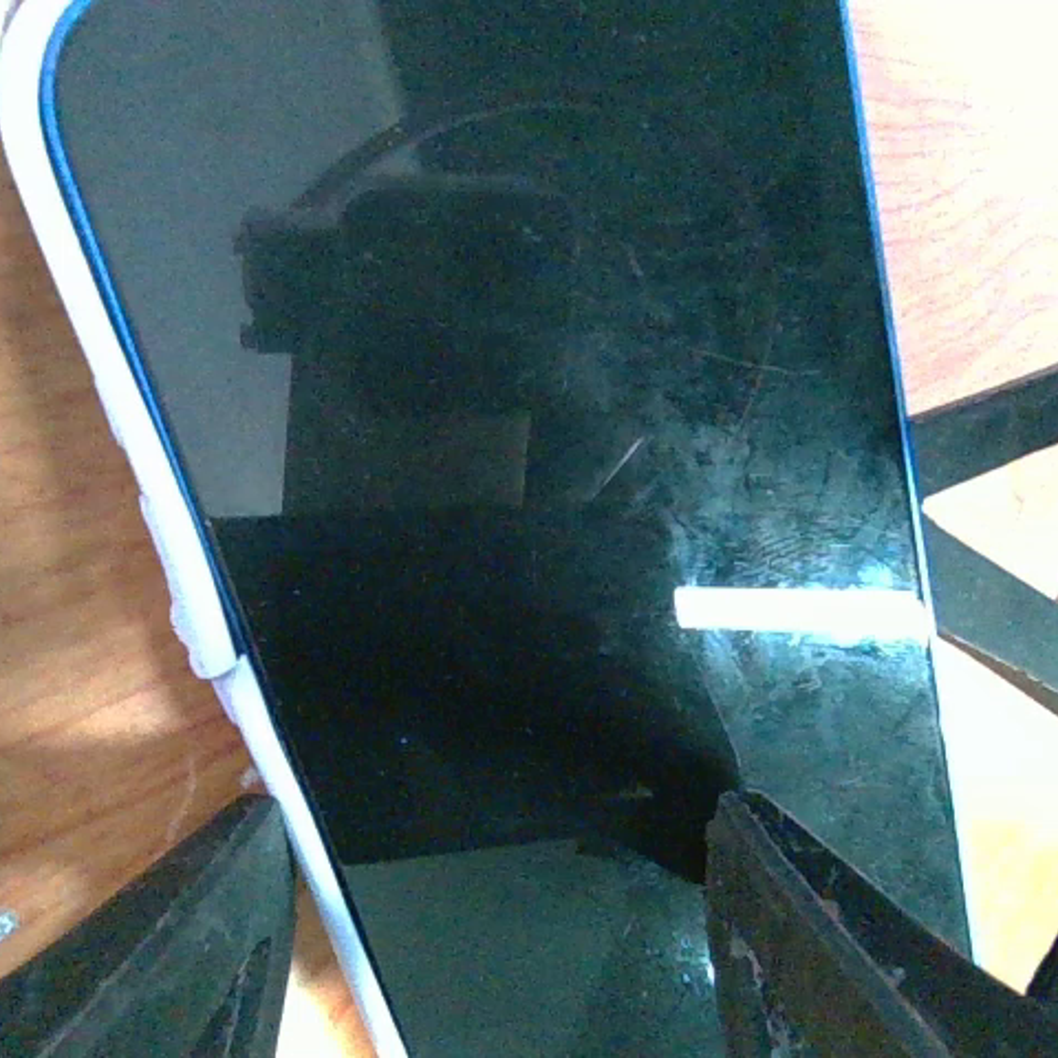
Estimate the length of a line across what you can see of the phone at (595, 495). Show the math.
Physical size: about 8.3 cm
Endpoints: (161, 557), (905, 451)
Size in the image = sqrt((905 - 161)^2 + (557 - 451)^2) = 752 px
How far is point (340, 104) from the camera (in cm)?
7.8
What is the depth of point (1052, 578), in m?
0.263
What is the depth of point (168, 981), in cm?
6.3
